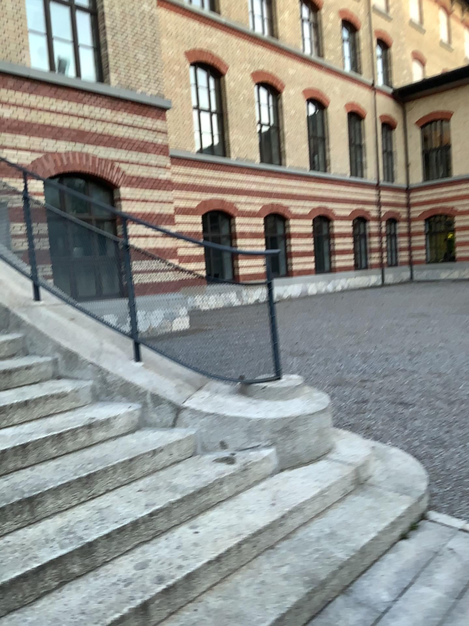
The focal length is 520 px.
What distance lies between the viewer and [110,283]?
361cm

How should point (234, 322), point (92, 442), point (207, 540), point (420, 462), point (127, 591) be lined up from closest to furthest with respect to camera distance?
point (127, 591) < point (207, 540) < point (92, 442) < point (234, 322) < point (420, 462)

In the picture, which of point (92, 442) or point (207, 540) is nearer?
point (207, 540)

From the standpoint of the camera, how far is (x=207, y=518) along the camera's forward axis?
2.50 meters

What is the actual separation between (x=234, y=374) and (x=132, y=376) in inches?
26.0

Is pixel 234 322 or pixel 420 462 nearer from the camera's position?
pixel 234 322

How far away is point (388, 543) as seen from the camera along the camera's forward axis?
2650 mm

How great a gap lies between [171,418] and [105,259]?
4.07 ft

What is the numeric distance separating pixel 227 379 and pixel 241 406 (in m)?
0.34

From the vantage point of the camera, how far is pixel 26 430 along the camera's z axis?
2.73 m

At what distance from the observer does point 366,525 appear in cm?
262

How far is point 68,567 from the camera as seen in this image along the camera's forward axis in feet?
6.80

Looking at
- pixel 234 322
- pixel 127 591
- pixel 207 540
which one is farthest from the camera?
pixel 234 322

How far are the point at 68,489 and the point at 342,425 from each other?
2.72 meters

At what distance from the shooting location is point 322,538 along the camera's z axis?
2.54 m

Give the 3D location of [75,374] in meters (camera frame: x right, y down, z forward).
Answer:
(-1.01, 0.44, 3.33)

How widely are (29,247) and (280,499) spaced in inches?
111

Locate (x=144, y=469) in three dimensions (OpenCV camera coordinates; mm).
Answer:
(-471, 859, 2730)

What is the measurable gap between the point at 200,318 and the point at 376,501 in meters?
1.52

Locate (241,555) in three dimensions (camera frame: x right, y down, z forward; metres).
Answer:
(0.04, 1.14, 2.39)

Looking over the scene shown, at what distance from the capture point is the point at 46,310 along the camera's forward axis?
12.2 ft

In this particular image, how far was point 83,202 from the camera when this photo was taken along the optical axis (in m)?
3.67

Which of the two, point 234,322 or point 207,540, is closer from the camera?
point 207,540
